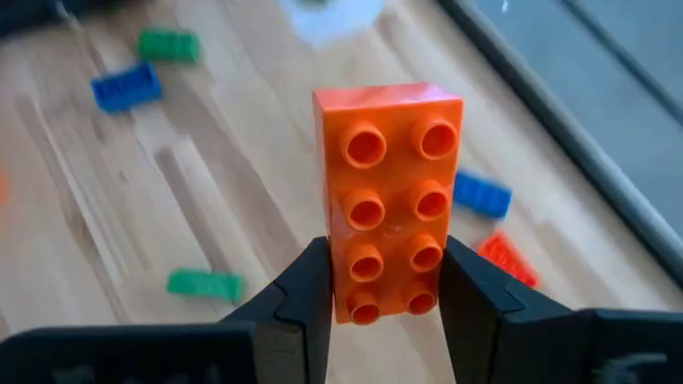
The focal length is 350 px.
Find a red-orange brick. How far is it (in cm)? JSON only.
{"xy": [390, 197], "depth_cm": 8.3}
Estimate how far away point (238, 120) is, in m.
0.403
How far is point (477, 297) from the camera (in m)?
0.070
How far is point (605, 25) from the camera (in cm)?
50.0
